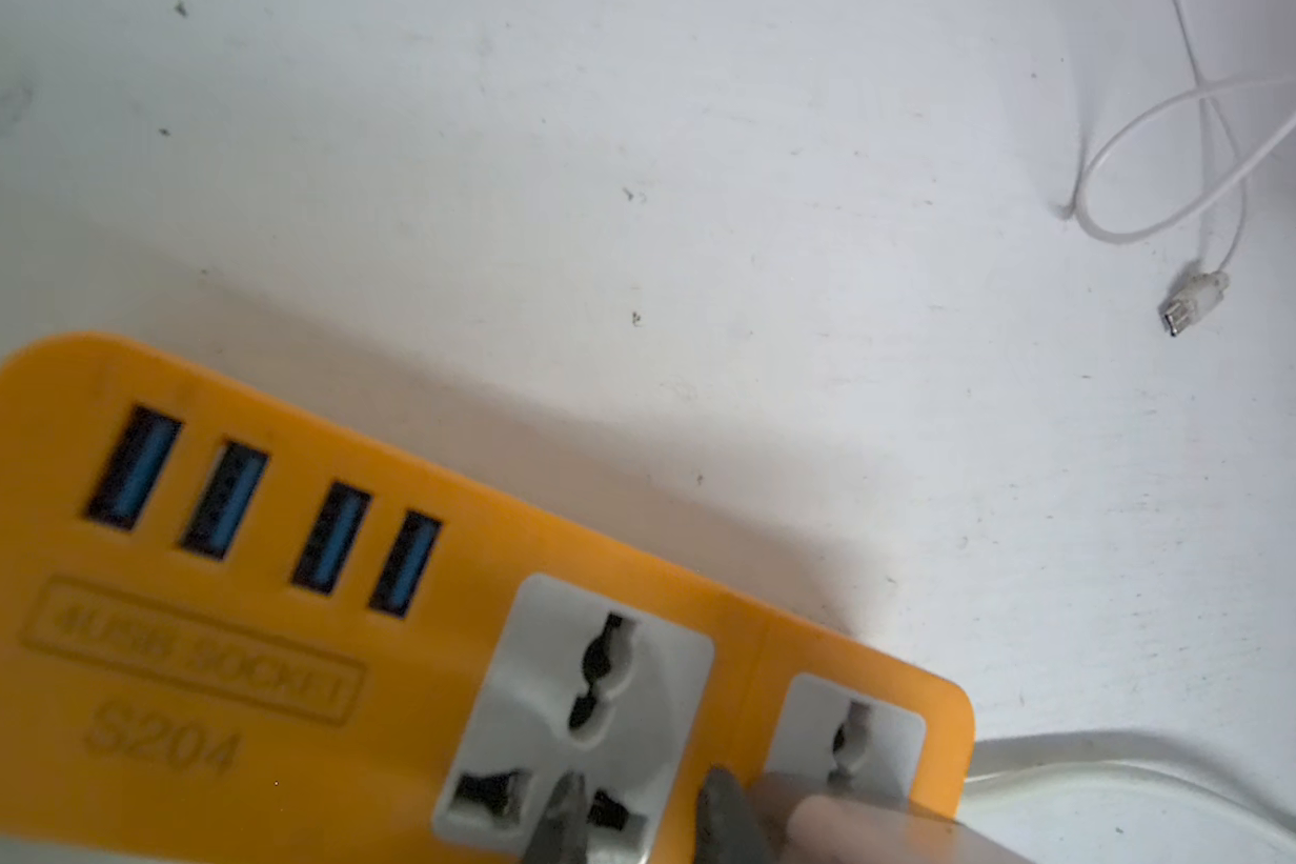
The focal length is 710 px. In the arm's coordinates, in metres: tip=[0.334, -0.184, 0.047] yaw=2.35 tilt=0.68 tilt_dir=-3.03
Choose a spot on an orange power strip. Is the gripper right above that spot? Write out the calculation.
Orange power strip: pixel (176, 658)
Spot straight below the gripper: (631, 784)
Gap right in the picture ≈ -0.055 m
Gap up in the picture ≈ 0.024 m
Picture right, in the arm's axes = (cos(yaw), sin(yaw)) = (cos(2.35), sin(2.35)) = (-0.703, 0.711)
Picture up, in the arm's axes = (-sin(yaw), cos(yaw)) = (-0.711, -0.703)
Move = gap right × picture right + gap up × picture up = -0.055 × (-0.703, 0.711) + 0.024 × (-0.711, -0.703) = (0.022, -0.056) m
New position = tip + move = (0.334, -0.184) + (0.022, -0.056) = (0.356, -0.240) m
Distance to move = √(0.022² + (-0.056)²) = 0.060 m
Lined up (within 0.02 m)? 0.060 ≥ 0.02, so no
